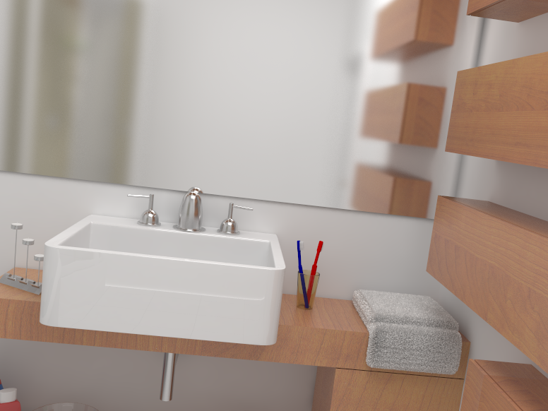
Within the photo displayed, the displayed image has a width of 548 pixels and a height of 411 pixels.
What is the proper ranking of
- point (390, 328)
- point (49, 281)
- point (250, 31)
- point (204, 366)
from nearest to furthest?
1. point (49, 281)
2. point (390, 328)
3. point (250, 31)
4. point (204, 366)

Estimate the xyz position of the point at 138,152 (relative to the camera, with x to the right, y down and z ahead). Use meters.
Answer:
(-0.47, -0.18, 2.18)

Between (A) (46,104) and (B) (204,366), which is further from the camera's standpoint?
(B) (204,366)

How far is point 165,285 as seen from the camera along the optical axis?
1696mm

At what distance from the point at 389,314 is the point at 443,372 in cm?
24

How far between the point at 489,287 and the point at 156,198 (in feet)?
3.94

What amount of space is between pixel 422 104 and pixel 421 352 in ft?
2.82

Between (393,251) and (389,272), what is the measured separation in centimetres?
8

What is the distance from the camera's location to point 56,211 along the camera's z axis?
86.7 inches

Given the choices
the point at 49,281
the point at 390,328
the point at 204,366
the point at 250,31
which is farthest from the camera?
the point at 204,366

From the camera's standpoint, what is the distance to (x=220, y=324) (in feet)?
5.64

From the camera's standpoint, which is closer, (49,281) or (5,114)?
(49,281)

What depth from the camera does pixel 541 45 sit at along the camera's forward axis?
1706 mm

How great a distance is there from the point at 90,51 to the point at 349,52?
87 centimetres

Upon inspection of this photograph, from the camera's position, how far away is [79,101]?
7.04 ft

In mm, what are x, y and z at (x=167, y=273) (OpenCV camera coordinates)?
(-288, 184, 1693)

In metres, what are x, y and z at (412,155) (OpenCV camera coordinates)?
(0.49, -0.18, 2.22)

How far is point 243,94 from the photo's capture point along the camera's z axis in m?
2.17

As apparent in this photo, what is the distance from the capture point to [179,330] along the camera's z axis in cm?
172

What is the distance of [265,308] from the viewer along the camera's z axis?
5.64 ft

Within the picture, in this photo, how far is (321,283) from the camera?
2.28m

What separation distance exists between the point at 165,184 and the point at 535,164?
1.28 metres

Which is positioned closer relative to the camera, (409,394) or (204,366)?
(409,394)
